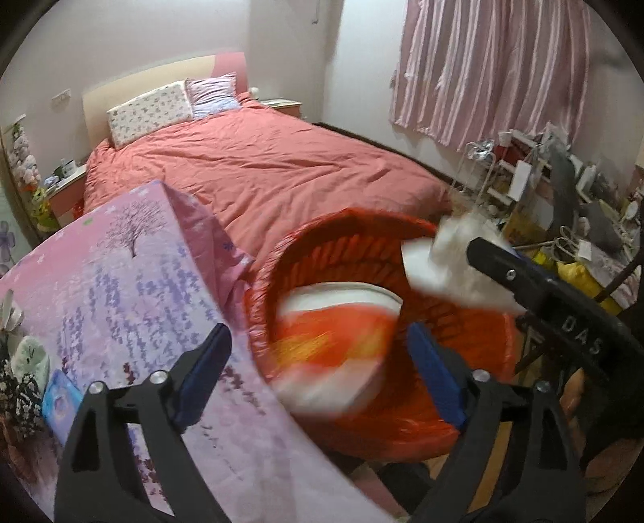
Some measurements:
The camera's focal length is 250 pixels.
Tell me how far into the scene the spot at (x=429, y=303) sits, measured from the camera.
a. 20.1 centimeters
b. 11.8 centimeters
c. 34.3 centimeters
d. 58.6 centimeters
c
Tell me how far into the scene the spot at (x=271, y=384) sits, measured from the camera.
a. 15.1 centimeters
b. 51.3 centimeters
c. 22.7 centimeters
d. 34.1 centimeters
a
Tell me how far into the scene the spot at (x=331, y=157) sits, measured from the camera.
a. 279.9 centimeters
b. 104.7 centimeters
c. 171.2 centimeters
b
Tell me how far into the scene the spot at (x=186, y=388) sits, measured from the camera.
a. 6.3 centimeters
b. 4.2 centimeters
a
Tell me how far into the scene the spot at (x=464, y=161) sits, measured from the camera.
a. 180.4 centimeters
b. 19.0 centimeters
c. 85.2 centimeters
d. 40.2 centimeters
a
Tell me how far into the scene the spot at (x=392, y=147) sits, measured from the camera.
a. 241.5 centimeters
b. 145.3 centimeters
a
